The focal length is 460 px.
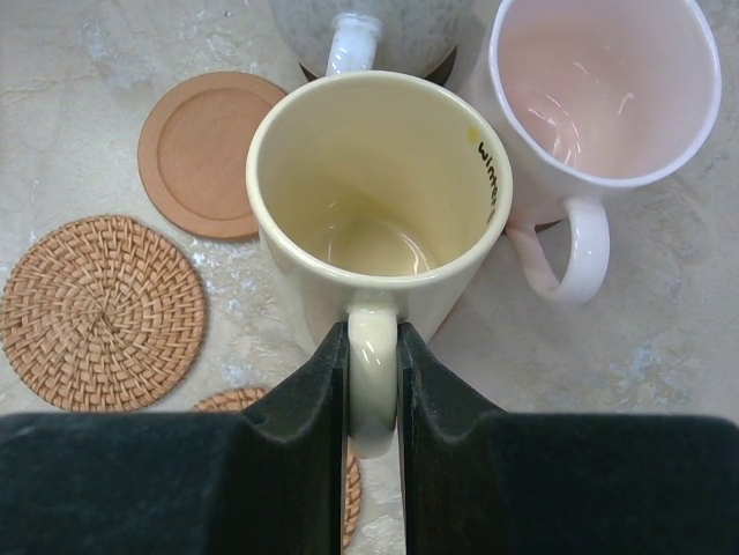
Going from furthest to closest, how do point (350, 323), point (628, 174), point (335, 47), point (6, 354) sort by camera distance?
point (6, 354) > point (628, 174) > point (335, 47) > point (350, 323)

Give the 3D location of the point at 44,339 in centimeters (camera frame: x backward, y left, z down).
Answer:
(-22.1, 16.4, 2.7)

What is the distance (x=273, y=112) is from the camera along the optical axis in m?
0.141

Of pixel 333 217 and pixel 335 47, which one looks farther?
pixel 333 217

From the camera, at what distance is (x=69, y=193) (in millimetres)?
232

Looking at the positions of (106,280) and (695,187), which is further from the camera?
(695,187)

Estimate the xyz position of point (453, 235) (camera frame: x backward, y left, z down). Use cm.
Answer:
(-17.9, -3.0, -1.9)

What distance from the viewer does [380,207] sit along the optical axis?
20.2 cm

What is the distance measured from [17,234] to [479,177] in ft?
0.758

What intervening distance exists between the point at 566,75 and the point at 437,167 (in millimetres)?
101

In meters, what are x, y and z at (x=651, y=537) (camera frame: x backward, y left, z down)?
(-0.029, -0.018, 0.017)

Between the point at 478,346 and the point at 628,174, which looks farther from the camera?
the point at 478,346

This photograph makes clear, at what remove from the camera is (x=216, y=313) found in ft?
0.769

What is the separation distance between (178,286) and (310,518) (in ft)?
0.626

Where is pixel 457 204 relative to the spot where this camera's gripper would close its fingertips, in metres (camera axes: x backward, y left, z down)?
(-0.020, -0.031, -0.045)

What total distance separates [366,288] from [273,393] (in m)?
0.044

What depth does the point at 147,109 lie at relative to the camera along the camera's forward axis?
0.239 m

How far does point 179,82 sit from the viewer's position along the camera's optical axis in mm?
242

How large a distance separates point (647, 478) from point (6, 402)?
0.282m

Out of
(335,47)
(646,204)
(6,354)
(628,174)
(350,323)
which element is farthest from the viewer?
(646,204)

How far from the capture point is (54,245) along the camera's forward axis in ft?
0.741

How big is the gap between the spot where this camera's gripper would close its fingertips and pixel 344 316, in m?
0.013

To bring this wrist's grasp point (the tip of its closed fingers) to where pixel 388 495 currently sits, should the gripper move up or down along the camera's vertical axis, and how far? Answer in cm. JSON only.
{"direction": "down", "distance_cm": 9.4}

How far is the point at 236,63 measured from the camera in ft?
0.804

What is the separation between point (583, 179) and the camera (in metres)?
0.154

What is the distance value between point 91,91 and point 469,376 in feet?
0.824

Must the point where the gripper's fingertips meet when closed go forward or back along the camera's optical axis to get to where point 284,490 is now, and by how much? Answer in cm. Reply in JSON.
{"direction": "back", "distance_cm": 9.7}
